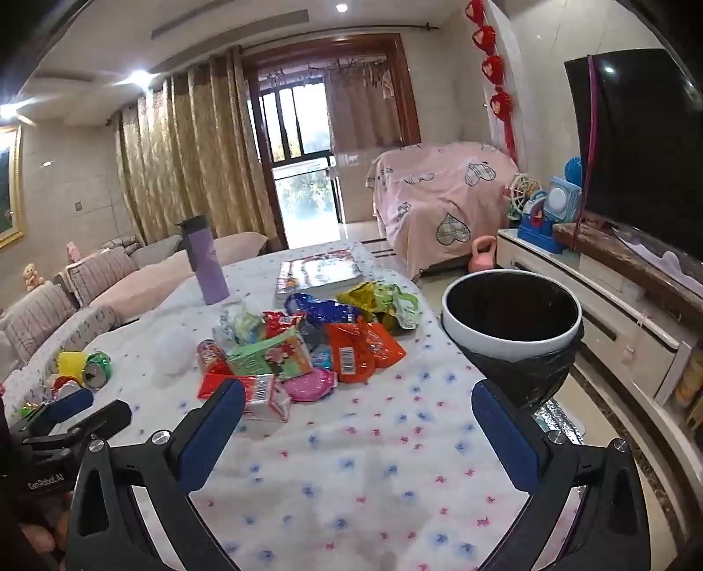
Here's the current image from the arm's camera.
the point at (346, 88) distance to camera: 261.4 cm.
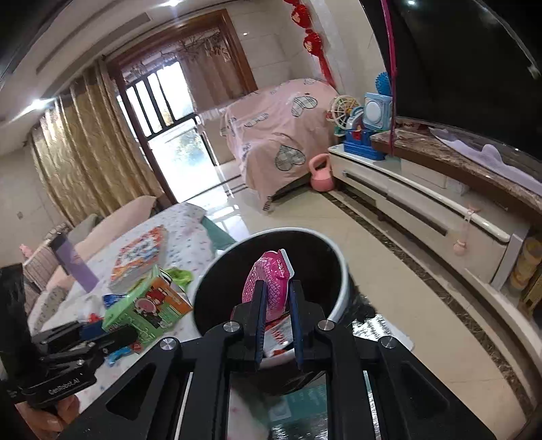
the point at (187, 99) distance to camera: 283.7 cm.
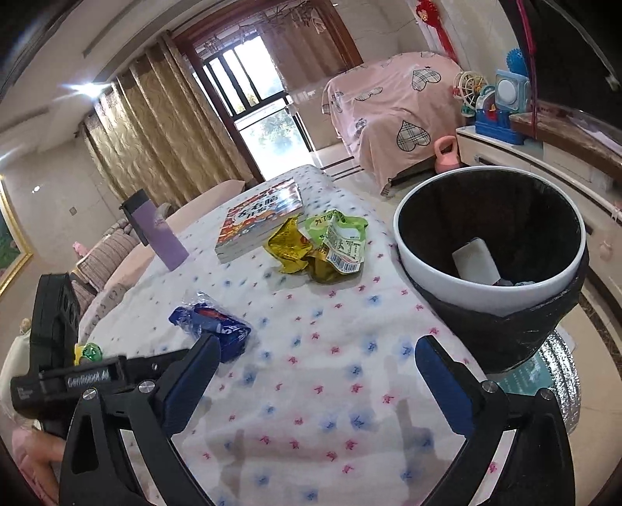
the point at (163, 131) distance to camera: 172.3 cm.
